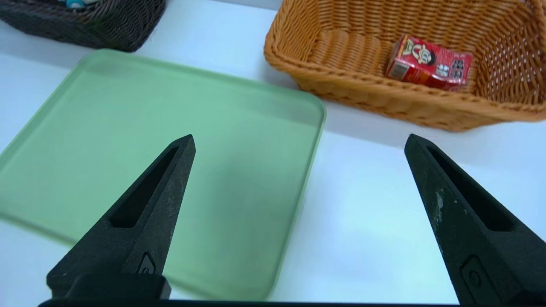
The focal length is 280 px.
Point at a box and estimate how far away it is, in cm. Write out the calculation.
Pixel: (428, 63)
Edge pixels: (392, 54), (467, 77)
Apparent span = √((467 - 392)² + (77 - 54)²) = 78 px
Actual span ≈ 9.1 cm
Depth = focal length · actual span / apparent span = 280 · 9.1 / 78 = 32.7 cm
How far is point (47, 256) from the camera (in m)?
0.30
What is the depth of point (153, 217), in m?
0.08
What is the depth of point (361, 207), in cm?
30.5
